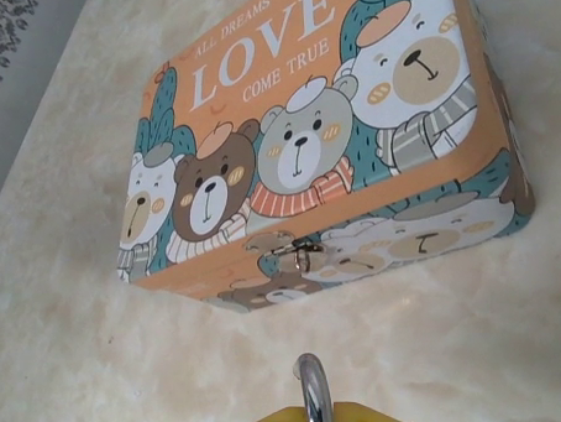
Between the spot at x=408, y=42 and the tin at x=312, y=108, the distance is 41 mm.
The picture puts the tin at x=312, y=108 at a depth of 183 mm.
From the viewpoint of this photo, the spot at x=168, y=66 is 275 mm away.
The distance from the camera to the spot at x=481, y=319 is 182 mm.
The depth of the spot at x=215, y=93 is 233 mm.
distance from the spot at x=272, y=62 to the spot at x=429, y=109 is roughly 87 mm
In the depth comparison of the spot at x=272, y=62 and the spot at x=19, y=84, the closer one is the spot at x=272, y=62.
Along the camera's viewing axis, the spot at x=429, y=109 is 146 mm out.
